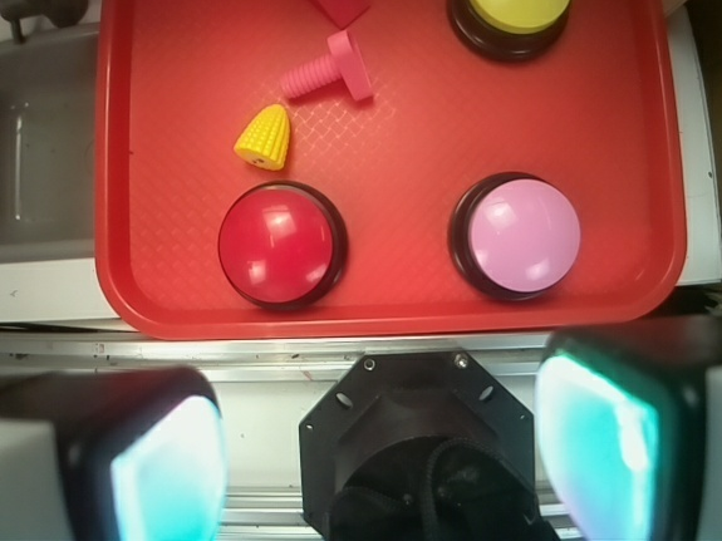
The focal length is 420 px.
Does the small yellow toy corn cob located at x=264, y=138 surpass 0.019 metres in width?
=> yes
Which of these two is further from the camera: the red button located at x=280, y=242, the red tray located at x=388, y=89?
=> I'd go with the red tray.
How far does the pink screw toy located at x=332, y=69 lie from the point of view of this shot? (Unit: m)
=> 0.271 metres or so.
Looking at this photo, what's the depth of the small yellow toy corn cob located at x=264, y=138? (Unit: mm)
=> Around 266 millimetres.
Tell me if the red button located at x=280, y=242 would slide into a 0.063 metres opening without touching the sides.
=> no
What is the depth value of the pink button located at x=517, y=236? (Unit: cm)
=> Depth: 26.0 centimetres.
